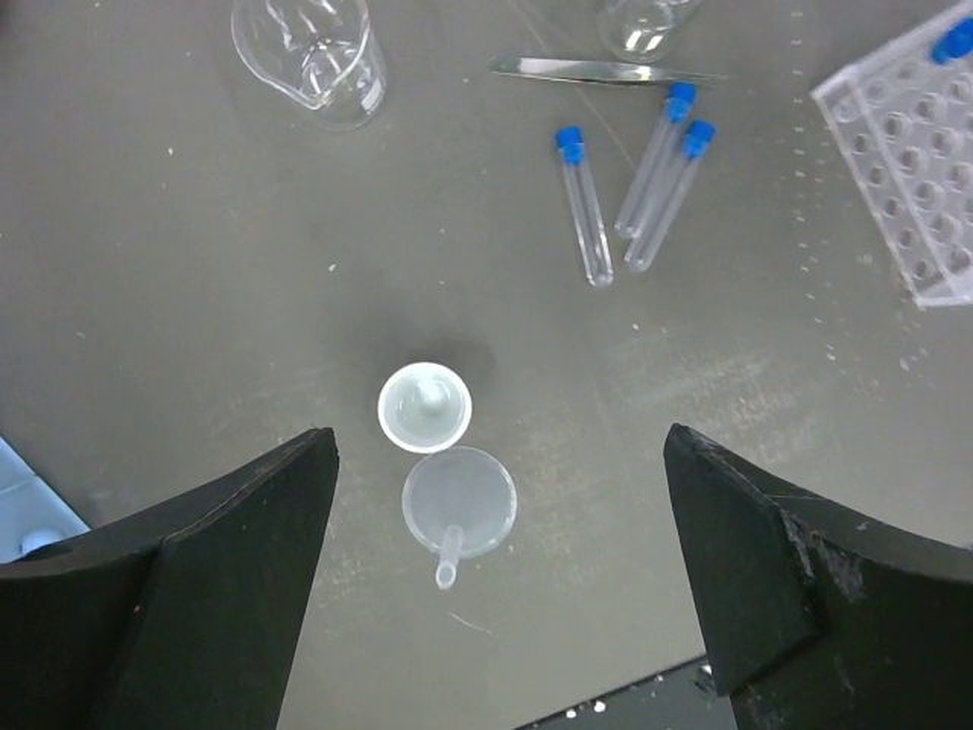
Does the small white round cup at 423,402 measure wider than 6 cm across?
Nope.
